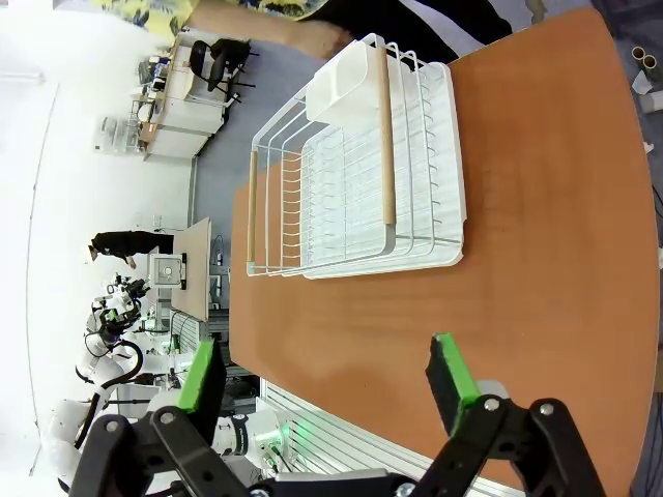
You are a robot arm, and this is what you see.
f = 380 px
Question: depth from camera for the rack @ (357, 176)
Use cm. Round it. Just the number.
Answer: 70

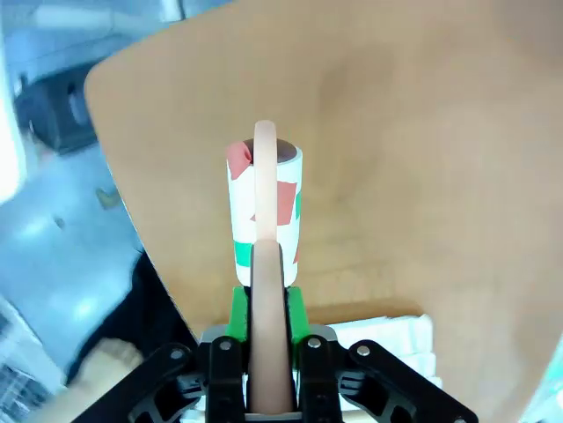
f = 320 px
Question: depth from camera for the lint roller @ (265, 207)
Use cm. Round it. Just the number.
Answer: 16

